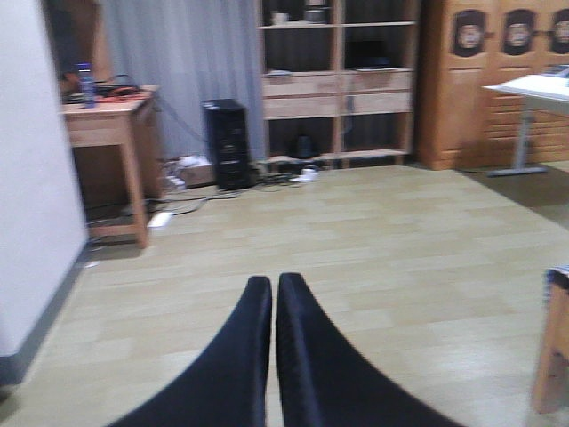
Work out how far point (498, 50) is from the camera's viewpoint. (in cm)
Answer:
295.1 cm
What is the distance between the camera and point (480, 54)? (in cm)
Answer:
279.2 cm
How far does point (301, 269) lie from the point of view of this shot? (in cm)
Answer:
191.9 cm
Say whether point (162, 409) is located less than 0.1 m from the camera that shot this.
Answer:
yep
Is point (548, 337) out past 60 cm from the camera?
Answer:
yep
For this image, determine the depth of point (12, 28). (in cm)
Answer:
149.7 cm
